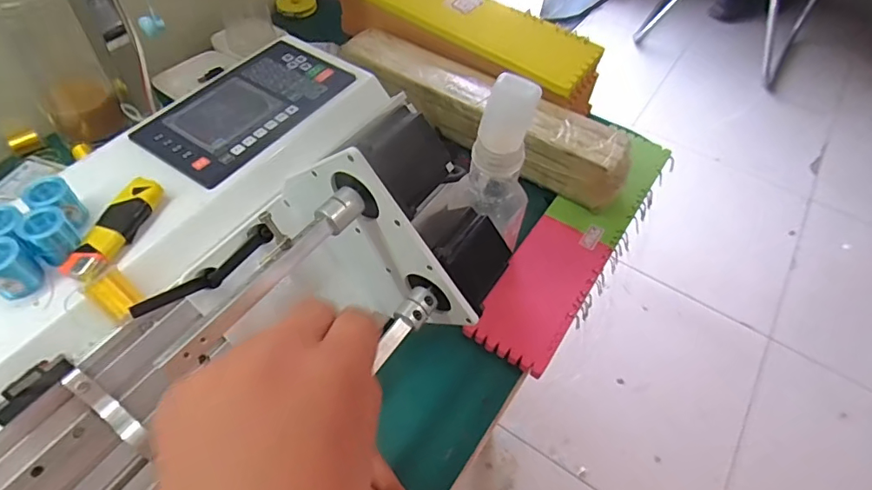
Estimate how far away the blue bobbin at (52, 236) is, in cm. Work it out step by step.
Endpoints: (29, 212), (70, 254)
Physical span: about 3.7 cm
Apparent span = sqrt((70 - 29)^2 + (254 - 212)^2) = 59 px
Focal length: about 510 px
Distance = focal length * physical span / apparent span = 510 * 3.7 / 59 = 32.0 cm
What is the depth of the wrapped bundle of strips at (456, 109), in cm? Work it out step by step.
Endpoints: (341, 48), (625, 180)
Physical span: about 35.0 cm
Apparent span = sqrt((625 - 341)^2 + (180 - 48)^2) = 313 px
Distance = focal length * physical span / apparent span = 510 * 35.0 / 313 = 57.0 cm
